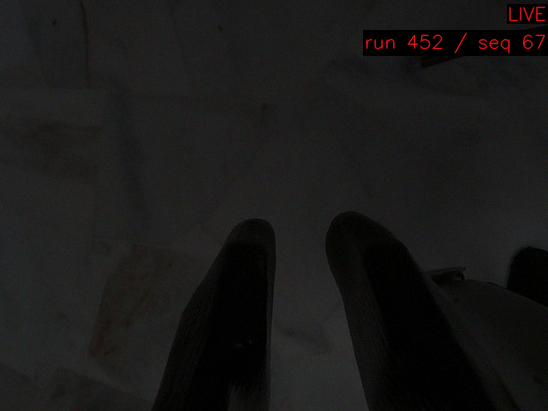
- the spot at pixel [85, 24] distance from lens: 81 centimeters
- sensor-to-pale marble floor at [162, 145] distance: 76 centimeters
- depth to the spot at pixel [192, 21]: 76 centimeters
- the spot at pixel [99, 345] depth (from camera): 77 centimeters
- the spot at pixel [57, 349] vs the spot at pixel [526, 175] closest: the spot at pixel [526, 175]
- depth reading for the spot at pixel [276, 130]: 72 centimeters
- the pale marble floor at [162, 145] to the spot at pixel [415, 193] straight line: 54 centimeters
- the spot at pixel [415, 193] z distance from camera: 68 centimeters
